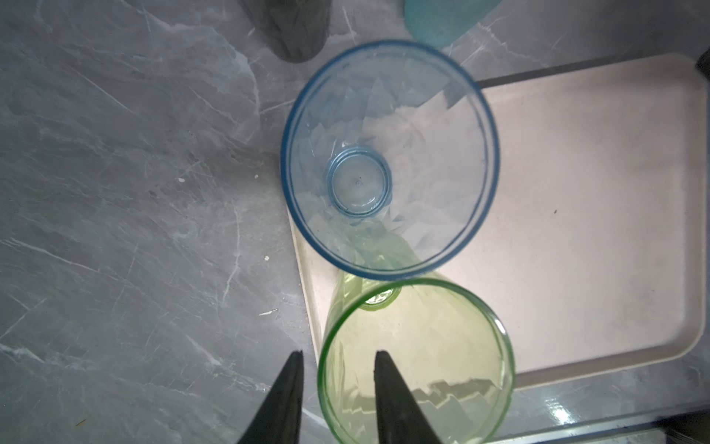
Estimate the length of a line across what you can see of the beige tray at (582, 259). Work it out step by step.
Real size ~ 27.8 cm
Edges: (571, 378), (574, 72)
Apparent size = sqrt((574 - 571)**2 + (378 - 72)**2) = 306 px
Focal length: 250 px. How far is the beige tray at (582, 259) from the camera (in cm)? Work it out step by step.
Depth = focal length * real size / apparent size = 250 * 27.8 / 306 = 22.7 cm
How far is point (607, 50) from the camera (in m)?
0.23
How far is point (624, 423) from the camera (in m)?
0.27
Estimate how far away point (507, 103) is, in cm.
22.7
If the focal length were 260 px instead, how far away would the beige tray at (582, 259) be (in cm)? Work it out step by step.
Depth = focal length * real size / apparent size = 260 * 27.8 / 306 = 23.6 cm
